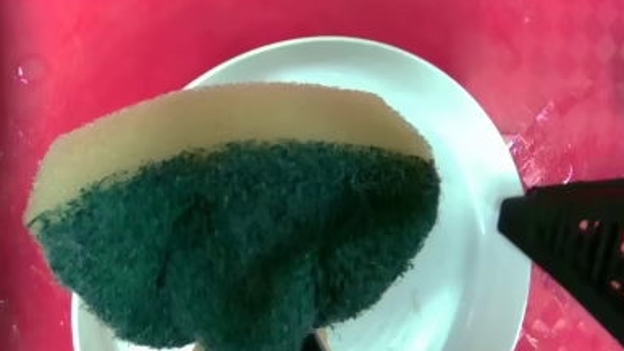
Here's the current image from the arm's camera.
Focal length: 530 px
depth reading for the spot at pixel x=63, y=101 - 17.1 cm
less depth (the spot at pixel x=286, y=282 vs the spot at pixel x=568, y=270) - The spot at pixel x=286, y=282
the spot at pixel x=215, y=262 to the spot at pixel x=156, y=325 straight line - 1.4 cm
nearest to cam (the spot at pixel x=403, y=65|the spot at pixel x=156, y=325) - The spot at pixel x=156, y=325
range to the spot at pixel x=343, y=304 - 7.9 cm
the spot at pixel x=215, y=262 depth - 7.0 cm
